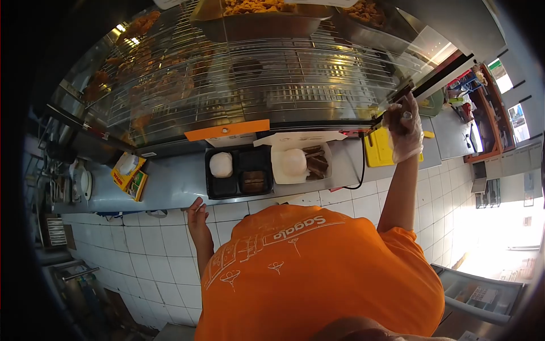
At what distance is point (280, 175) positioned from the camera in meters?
0.538

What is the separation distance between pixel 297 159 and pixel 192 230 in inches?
14.58

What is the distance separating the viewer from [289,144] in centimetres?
57.0

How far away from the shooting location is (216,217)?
1.304 m

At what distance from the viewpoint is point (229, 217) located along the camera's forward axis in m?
1.313

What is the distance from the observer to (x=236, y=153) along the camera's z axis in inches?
22.06

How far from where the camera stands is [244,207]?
1.331 m

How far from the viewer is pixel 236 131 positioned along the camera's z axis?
1.308 feet

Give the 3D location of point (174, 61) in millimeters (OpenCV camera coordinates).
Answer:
(-351, -328, 369)

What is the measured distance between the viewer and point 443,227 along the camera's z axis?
151.3 cm

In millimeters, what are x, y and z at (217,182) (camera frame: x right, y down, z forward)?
(-243, 46, 553)

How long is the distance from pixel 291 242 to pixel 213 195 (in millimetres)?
389

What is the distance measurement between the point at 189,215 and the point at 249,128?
0.270m

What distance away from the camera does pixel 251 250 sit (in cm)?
21.8

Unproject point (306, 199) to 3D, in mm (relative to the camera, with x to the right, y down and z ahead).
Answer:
(140, 254, 1449)

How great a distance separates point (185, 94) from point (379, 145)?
71.5 cm

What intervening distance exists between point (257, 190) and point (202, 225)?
22.3 centimetres
